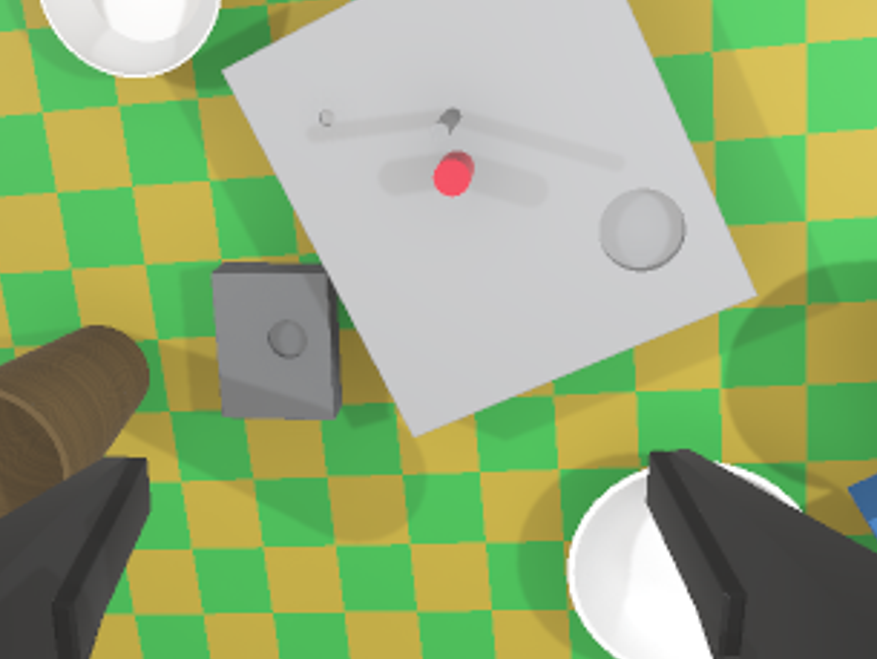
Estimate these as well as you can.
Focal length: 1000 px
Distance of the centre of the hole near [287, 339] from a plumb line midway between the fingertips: 13.3cm
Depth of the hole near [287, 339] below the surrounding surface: 0.4cm
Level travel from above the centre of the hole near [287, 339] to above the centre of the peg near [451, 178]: 11.5cm
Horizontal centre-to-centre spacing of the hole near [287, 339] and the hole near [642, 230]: 16.7cm
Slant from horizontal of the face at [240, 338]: 0°
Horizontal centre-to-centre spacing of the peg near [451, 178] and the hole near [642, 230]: 8.1cm
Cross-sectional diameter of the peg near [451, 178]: 1.5cm
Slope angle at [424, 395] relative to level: 0°
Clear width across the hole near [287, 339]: 1.9cm
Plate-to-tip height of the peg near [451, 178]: 2.5cm
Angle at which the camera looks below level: 71°
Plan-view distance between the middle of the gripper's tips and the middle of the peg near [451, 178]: 1.9cm
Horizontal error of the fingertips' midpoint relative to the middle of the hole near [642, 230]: 6.8cm
